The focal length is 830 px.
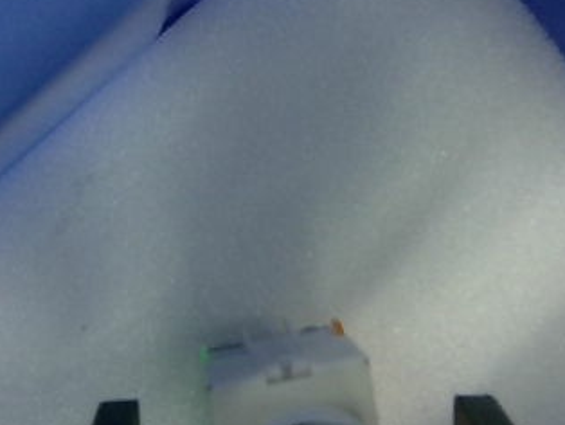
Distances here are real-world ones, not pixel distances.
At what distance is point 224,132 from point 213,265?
3.3 centimetres

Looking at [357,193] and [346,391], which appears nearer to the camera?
[346,391]

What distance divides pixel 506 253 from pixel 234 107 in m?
0.079

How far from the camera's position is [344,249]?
0.210 meters

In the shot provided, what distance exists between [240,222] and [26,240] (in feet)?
0.169

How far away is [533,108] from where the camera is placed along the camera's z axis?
21.1 cm

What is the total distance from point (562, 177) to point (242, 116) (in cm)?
8.3

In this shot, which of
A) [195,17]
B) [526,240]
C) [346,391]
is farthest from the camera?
[526,240]

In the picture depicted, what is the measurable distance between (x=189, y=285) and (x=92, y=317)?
0.025 m

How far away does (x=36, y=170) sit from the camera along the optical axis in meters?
0.195

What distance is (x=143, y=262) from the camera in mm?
203

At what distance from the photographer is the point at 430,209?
21.2 cm

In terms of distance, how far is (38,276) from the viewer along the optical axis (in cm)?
19.9

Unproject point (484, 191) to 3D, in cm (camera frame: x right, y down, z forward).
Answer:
(5.1, -0.5, 21.3)

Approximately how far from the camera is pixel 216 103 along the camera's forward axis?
7.86 inches

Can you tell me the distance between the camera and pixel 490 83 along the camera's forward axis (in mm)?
209

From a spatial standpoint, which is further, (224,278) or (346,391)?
(224,278)

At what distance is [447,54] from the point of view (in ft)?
0.676

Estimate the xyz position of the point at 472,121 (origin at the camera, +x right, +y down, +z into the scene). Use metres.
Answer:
(0.047, -0.023, 0.210)

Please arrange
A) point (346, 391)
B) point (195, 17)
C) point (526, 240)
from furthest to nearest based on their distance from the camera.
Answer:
point (526, 240)
point (195, 17)
point (346, 391)

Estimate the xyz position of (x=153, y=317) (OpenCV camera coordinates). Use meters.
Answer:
(-0.031, 0.026, 0.205)
